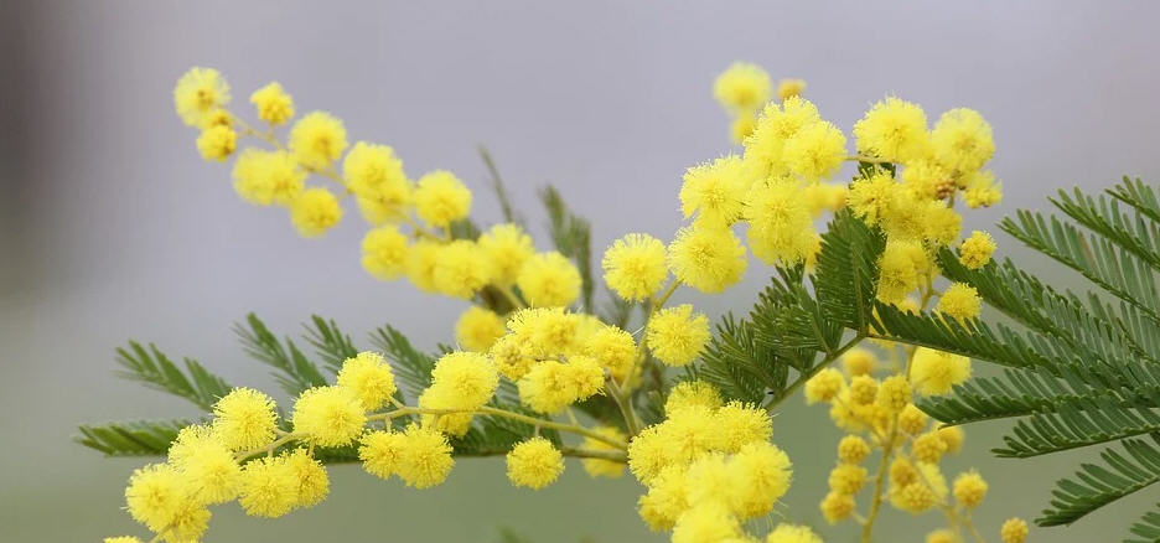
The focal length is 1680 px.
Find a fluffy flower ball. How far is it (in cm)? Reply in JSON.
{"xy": [707, 258], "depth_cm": 24.1}
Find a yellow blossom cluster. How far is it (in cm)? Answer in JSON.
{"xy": [750, 94], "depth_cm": 28.6}
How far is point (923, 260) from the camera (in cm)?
24.2
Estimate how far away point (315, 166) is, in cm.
31.1
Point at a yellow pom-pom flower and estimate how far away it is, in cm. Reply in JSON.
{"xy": [778, 223], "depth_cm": 23.5}
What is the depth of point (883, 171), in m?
0.234
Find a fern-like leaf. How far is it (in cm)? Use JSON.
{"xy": [171, 375], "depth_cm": 29.2}
